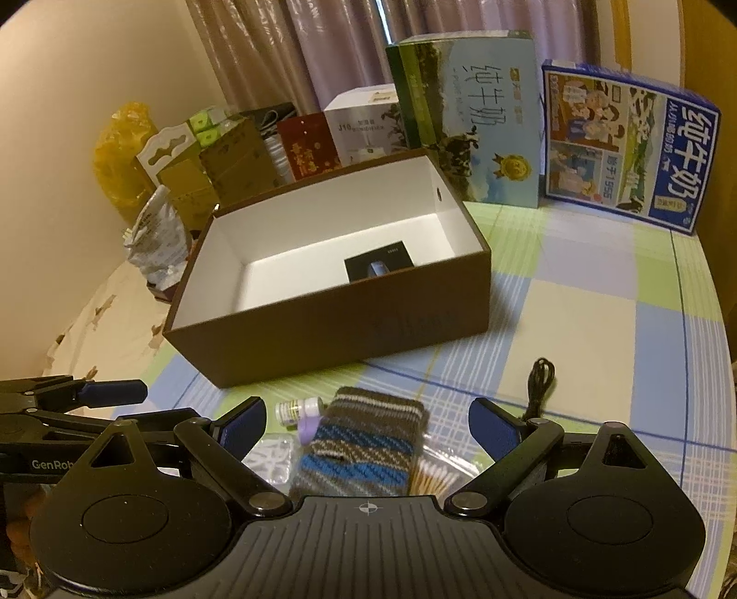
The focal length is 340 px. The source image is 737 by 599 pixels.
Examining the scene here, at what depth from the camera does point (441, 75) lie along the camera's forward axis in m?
0.37

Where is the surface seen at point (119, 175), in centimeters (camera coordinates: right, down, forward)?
(-109.6, -63.0, 113.6)

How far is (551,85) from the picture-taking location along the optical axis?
0.35m

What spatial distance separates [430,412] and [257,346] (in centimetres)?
18.9

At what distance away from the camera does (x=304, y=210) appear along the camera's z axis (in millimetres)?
501

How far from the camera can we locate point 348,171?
0.46 m

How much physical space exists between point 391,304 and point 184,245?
1.08 meters

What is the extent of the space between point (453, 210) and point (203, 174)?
1.01 metres

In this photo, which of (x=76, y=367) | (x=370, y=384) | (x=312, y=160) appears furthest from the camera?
(x=76, y=367)

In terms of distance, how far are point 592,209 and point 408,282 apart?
0.39 m

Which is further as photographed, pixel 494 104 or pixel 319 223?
pixel 319 223

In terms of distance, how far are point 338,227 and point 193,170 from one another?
0.84 metres

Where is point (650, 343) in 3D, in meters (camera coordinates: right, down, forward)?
(0.322, 0.029, 0.295)

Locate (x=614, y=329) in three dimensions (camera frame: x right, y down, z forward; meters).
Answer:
(0.284, 0.012, 0.322)

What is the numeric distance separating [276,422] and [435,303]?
213 mm

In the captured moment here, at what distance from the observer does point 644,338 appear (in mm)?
302

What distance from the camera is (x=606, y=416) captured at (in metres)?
0.27

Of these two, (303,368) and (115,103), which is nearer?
(303,368)

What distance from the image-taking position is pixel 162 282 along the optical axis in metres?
1.04

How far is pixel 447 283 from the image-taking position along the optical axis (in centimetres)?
30.5

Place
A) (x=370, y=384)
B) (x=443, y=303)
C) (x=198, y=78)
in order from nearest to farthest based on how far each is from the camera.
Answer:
(x=443, y=303) → (x=370, y=384) → (x=198, y=78)

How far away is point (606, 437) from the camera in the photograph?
0.07 m

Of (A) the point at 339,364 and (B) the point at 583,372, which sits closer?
(B) the point at 583,372
